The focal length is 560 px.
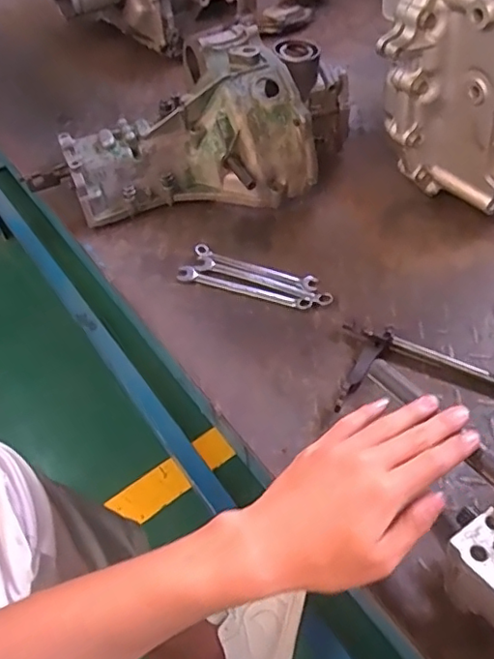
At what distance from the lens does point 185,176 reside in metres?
0.73

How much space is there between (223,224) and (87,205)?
6.79 inches

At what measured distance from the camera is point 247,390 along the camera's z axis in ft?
1.83

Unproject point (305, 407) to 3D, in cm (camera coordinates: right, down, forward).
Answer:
(5.5, 7.4, 54.5)

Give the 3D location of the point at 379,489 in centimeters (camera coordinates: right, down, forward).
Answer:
(8.5, 10.2, 37.1)

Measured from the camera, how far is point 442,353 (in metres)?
0.57

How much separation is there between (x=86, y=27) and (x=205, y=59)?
0.56 m

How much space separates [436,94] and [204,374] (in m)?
0.38

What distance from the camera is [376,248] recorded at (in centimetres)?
68.2

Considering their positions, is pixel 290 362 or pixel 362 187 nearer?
pixel 290 362

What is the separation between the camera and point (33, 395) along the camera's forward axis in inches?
61.75

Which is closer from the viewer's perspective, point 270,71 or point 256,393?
point 256,393

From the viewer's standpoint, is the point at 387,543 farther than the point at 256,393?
No

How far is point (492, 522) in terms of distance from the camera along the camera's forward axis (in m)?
0.38

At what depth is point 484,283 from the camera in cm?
63.7

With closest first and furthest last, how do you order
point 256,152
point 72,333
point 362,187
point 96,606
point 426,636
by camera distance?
1. point 96,606
2. point 426,636
3. point 256,152
4. point 362,187
5. point 72,333

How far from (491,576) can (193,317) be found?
383mm

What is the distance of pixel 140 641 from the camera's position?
0.36 m

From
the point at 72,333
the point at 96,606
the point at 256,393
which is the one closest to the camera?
the point at 96,606

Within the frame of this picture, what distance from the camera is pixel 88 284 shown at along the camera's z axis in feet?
5.31

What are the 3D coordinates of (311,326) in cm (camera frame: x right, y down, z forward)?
(7.0, -0.4, 60.8)

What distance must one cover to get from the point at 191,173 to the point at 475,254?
0.37m

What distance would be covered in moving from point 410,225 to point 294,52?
0.918 ft
